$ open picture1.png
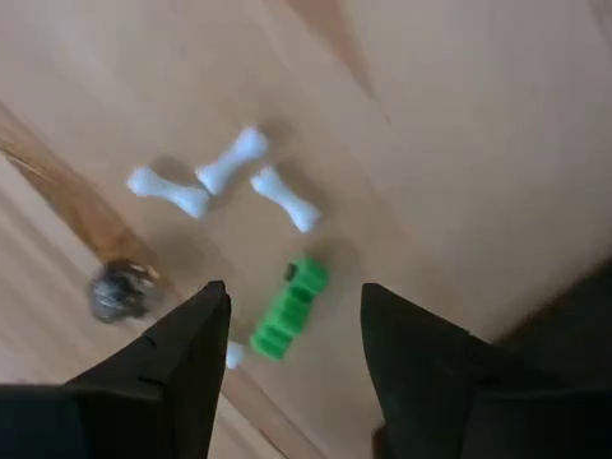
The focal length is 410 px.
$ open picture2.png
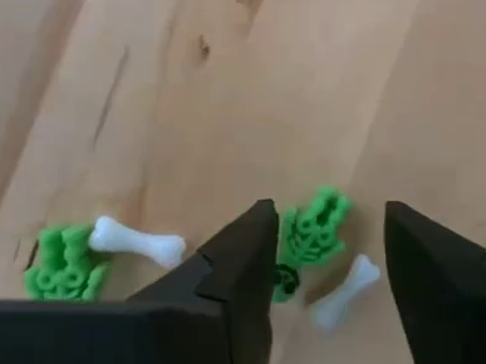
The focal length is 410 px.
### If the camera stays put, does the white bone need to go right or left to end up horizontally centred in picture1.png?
right

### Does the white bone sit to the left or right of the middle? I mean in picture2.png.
right

